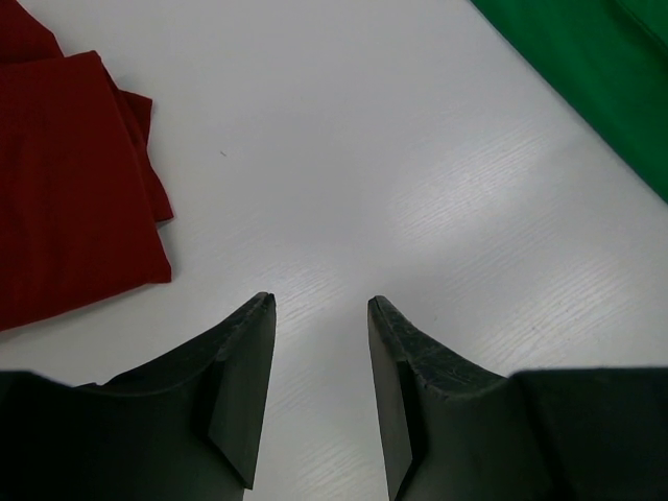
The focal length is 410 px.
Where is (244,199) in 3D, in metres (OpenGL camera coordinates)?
(-0.079, 0.048, -0.349)

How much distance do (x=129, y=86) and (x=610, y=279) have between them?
1.478 feet

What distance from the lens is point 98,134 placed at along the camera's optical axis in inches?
11.88

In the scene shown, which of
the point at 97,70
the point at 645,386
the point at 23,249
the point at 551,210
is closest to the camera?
the point at 645,386

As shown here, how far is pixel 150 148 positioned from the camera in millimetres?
353

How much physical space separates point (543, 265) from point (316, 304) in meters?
0.195

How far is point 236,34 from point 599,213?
1.177 feet

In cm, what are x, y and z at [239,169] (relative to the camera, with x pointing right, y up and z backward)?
(-8.4, 7.5, -35.2)

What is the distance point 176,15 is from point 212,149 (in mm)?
134

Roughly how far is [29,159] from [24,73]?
64 mm

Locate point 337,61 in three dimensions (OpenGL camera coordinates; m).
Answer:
(0.001, 0.176, -0.366)

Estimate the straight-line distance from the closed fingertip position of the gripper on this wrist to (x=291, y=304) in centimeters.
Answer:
19.3

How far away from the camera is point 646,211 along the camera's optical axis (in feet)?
1.152

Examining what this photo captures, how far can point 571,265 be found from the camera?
13.57 inches

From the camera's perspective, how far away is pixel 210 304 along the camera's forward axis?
0.338 metres

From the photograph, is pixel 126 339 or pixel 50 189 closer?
pixel 50 189

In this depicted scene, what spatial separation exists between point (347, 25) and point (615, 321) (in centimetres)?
34.9

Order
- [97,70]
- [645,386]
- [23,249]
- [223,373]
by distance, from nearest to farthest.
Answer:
[645,386], [223,373], [23,249], [97,70]

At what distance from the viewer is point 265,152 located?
0.354 metres

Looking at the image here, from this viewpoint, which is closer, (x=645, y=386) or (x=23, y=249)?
(x=645, y=386)

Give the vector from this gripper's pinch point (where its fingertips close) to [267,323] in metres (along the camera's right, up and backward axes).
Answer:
(-0.016, -0.005, 0.019)

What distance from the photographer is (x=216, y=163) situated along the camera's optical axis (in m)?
0.352

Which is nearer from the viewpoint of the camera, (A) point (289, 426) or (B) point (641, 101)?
(A) point (289, 426)

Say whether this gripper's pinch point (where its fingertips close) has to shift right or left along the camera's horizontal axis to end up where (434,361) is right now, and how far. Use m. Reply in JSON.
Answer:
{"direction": "right", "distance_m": 0.026}

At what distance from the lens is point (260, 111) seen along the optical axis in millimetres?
359

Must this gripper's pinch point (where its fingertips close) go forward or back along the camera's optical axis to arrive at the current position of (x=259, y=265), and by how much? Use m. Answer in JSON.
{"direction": "forward", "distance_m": 0.193}

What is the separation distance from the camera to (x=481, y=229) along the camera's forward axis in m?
0.348
